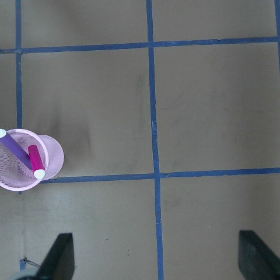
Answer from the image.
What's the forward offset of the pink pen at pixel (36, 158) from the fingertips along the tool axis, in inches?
The remaining forward travel before the fingers are even with the pink pen at pixel (36, 158) is 9.5 in.

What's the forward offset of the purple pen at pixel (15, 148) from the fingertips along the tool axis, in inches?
The remaining forward travel before the fingers are even with the purple pen at pixel (15, 148) is 8.9 in.

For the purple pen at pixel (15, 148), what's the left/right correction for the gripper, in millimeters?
The lateral shift required before the jaws line up with the purple pen at pixel (15, 148) is 180 mm to the left.

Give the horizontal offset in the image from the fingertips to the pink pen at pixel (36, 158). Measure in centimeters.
With respect to the gripper tips, the lateral displacement of the pink pen at pixel (36, 158) is 15.8 cm to the left.

